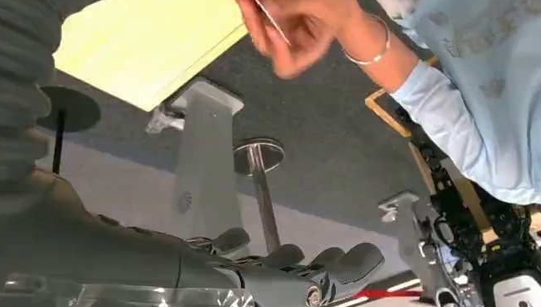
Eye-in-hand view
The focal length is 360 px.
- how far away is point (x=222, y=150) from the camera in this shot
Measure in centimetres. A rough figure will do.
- Estimated at 157 centimetres.
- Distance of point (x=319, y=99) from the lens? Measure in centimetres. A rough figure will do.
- The depth is 194 centimetres.
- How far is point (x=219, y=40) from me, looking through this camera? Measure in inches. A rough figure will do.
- 20 inches or so.
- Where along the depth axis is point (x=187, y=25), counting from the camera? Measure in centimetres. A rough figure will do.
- The depth is 49 centimetres.
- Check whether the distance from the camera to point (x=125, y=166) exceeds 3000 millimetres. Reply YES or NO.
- NO
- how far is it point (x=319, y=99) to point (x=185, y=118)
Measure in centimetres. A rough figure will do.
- My estimate is 72 centimetres.
